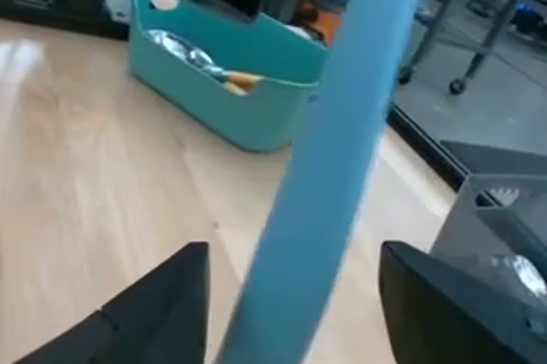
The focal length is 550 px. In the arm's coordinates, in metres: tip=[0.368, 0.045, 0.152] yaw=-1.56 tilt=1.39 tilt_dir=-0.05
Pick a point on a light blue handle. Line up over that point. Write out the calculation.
Light blue handle: at (331, 131)
Where the gripper would land: (294, 260)
Gap right in the picture ≈ -0.003 m
Gap up in the picture ≈ 0.002 m
Picture right, in the arm's axes = (cos(yaw), sin(yaw)) = (cos(-1.56), sin(-1.56)) = (0.011, -1.000)
Picture up, in the arm's axes = (-sin(yaw), cos(yaw)) = (1.000, 0.011)
Move = gap right × picture right + gap up × picture up = -0.003 × (0.011, -1.000) + 0.002 × (1.000, 0.011) = (0.002, 0.003) m
Goal = tip + move = (0.368, 0.045) + (0.002, 0.003) = (0.370, 0.048) m
Distance to move = √(0.002² + 0.003²) = 0.004 m
Lined up to begin with (within 0.02 m)? 0.004 < 0.02, so yes
